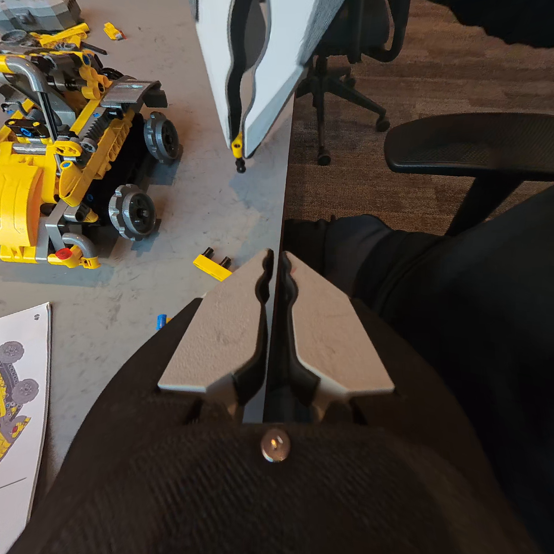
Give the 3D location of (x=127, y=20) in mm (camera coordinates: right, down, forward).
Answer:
(-213, -364, 345)

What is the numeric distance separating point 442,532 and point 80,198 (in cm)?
21.6

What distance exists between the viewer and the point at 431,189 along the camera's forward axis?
1.076 meters

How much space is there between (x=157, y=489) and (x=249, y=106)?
6.80 inches

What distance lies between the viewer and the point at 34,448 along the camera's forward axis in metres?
0.132

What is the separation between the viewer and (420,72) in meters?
1.441

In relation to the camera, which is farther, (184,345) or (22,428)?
(22,428)

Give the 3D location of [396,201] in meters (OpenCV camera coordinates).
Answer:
(0.517, -0.326, 1.052)

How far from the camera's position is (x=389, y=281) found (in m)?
0.231

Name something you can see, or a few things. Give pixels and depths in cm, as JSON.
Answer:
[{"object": "grey tabletop", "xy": [189, 211], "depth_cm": 20.3}, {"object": "open instruction booklet", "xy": [17, 393], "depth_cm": 14.6}, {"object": "office chair", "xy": [477, 143], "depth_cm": 27.7}, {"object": "small black pin", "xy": [240, 166], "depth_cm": 18.5}]

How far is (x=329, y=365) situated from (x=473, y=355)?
4.50 inches

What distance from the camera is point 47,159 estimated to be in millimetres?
157

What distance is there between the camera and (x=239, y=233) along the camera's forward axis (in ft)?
0.636

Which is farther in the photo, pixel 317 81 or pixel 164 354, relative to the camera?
pixel 317 81

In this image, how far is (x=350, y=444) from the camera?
50 millimetres

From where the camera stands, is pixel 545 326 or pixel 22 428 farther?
pixel 22 428

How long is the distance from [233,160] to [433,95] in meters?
1.701

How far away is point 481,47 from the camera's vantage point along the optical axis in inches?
60.55
